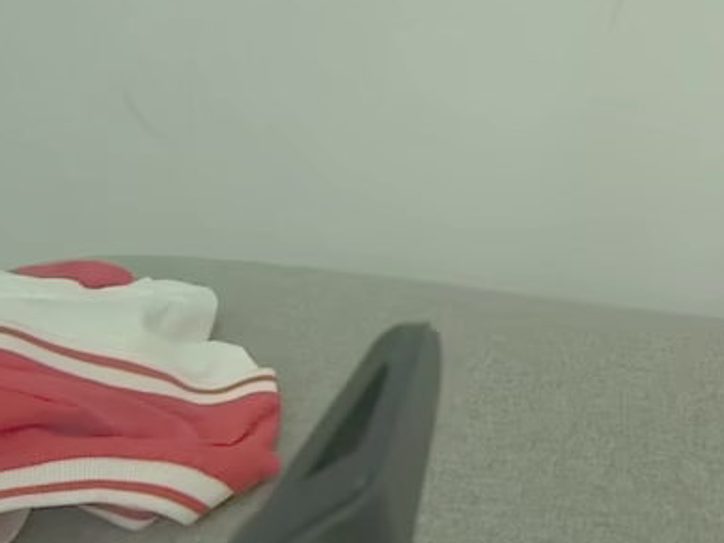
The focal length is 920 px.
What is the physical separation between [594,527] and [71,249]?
21.04 inches

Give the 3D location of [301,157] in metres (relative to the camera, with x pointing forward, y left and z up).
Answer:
(0.649, 0.038, 0.078)

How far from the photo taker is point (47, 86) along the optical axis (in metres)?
0.68

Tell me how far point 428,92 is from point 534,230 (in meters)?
0.12

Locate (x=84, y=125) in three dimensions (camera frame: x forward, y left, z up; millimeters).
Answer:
(686, 184, 101)

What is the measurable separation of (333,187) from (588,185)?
0.576 ft

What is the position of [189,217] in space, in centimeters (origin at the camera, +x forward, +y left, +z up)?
(69.3, 11.7, 3.9)

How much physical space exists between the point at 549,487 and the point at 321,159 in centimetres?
38.3

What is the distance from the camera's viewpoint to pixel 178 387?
1.139ft

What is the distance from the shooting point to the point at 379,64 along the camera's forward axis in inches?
23.84

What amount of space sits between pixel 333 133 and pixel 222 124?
0.08m

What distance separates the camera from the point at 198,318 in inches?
15.86

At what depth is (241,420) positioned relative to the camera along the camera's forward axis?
1.108ft

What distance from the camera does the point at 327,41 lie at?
0.61 m

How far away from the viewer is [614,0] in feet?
1.78

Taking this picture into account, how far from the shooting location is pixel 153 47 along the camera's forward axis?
2.124 ft

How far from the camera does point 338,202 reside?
2.145ft

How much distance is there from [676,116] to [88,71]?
1.288 ft
